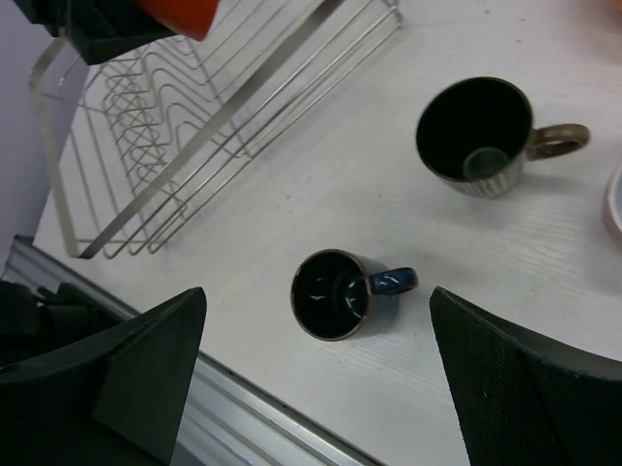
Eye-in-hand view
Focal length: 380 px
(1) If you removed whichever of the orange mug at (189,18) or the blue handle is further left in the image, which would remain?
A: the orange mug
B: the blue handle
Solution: B: the blue handle
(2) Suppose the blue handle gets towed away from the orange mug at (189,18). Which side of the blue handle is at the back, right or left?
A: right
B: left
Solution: B: left
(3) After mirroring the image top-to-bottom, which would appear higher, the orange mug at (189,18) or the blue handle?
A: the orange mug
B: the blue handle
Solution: B: the blue handle
